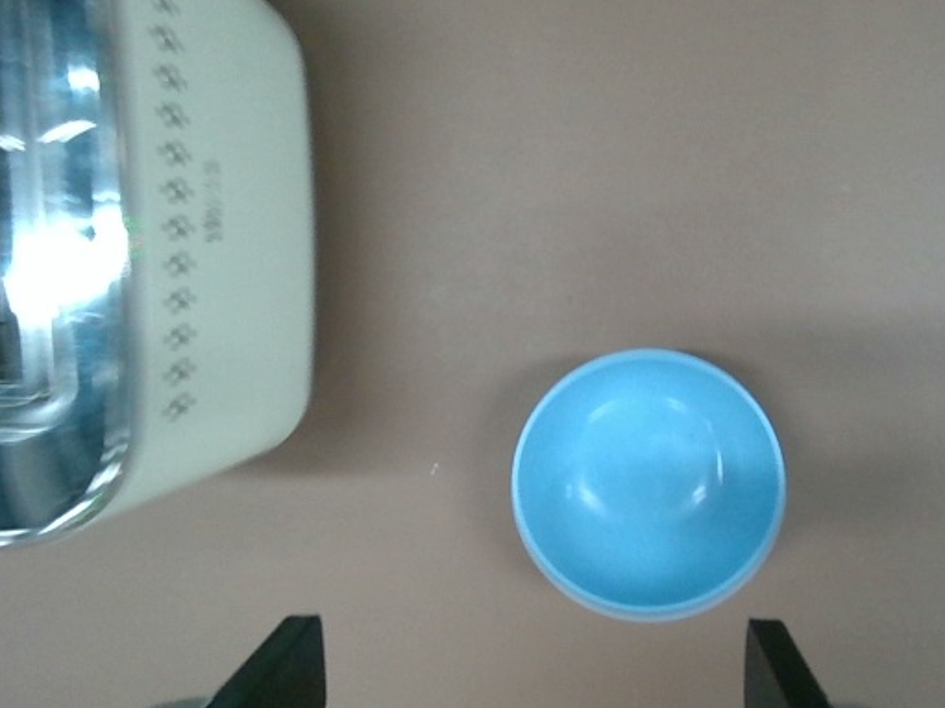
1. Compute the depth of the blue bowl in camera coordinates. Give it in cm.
39.6 centimetres.
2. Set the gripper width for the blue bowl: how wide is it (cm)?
14.1 centimetres.
